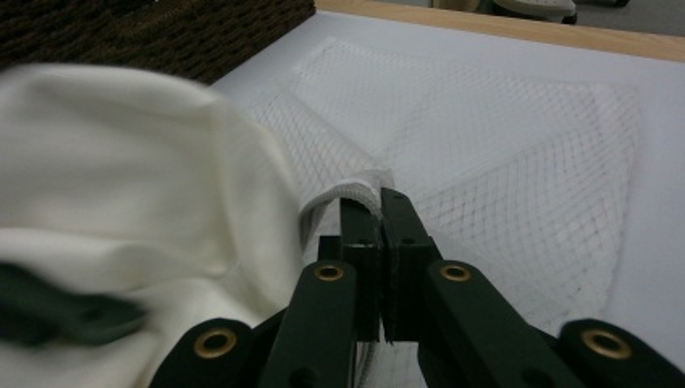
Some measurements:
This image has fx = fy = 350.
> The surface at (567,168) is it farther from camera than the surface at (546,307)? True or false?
True.
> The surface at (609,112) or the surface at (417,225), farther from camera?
The surface at (609,112).
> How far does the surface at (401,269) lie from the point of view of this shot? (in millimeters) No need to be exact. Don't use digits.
Seventy-seven millimetres.
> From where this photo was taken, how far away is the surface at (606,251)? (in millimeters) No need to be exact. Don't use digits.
One hundred seventy-two millimetres.
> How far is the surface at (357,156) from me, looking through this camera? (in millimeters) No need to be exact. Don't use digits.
Two hundred forty-one millimetres.
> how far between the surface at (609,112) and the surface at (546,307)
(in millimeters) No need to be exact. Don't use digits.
One hundred sixty-two millimetres.
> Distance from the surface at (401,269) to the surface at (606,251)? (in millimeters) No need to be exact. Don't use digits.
One hundred fifty-two millimetres.
